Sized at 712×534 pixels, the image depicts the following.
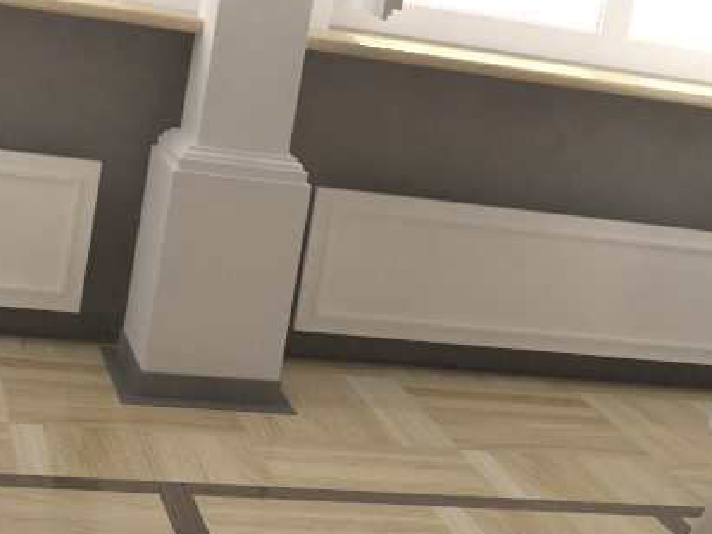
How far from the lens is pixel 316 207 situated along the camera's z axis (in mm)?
3609

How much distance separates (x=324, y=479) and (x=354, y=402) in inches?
20.6

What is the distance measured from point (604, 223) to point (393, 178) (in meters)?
0.55

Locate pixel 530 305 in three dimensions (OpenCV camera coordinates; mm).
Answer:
(435, 96, 3831)

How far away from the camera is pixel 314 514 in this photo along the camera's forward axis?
2.82m

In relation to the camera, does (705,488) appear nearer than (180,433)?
No

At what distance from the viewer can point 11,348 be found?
3475 mm

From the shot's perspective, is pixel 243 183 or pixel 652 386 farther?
pixel 652 386

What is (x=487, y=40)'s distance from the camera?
3855 mm

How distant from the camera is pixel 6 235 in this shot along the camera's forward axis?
342 centimetres

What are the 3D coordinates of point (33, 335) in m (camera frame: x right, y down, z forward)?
(-0.74, 0.15, 3.59)

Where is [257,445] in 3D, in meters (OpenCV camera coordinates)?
(-0.20, 0.36, 3.13)

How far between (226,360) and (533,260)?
0.89m

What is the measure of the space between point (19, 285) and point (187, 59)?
0.64m

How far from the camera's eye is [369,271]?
12.1 ft

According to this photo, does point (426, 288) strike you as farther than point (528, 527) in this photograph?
Yes

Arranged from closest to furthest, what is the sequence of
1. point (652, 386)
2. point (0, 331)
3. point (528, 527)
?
1. point (528, 527)
2. point (0, 331)
3. point (652, 386)

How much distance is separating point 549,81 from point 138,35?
0.96 meters

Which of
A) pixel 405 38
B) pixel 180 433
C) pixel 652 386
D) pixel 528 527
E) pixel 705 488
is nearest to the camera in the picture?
pixel 528 527

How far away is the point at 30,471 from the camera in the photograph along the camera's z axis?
9.19 ft

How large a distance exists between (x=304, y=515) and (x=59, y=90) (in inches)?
48.4

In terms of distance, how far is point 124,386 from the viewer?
3.33m

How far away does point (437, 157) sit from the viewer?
378 centimetres
